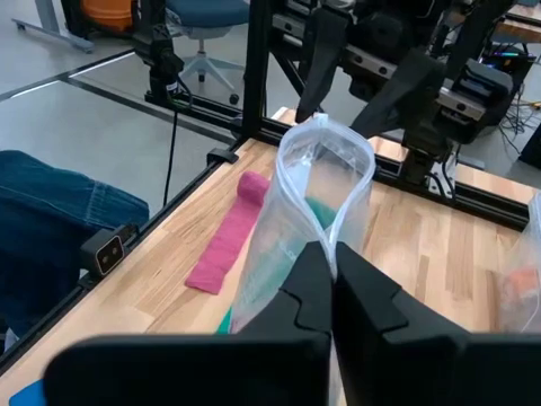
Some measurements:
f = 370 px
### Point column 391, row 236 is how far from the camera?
640 mm

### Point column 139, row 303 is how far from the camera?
485 mm

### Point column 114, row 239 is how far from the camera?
505 mm

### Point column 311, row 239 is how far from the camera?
102 mm

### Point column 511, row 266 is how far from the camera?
554 mm

